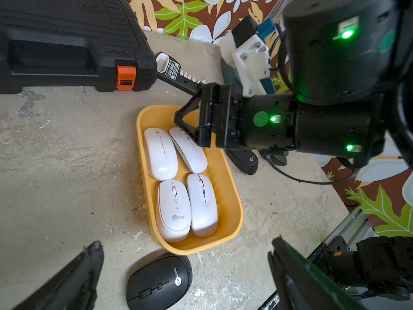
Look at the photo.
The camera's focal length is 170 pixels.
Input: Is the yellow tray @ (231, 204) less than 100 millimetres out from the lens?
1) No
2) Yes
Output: 1) No
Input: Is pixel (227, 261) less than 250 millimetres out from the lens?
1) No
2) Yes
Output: 1) No
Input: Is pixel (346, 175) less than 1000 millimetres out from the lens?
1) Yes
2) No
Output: 1) Yes
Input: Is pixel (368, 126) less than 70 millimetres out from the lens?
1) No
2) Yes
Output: 1) No
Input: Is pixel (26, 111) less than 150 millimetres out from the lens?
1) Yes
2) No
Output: 2) No
